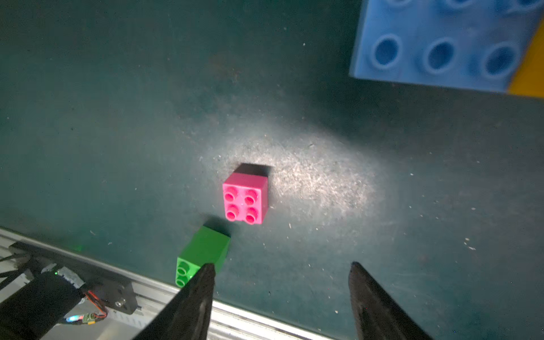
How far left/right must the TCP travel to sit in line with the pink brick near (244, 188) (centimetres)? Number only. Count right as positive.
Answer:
-2.4
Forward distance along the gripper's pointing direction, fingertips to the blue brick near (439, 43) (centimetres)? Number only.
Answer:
0.6
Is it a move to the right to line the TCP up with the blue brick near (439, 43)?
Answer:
yes
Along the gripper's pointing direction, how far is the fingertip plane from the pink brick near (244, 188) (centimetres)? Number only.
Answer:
6.2
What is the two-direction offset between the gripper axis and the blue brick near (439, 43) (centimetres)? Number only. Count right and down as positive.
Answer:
[5.0, -9.4]
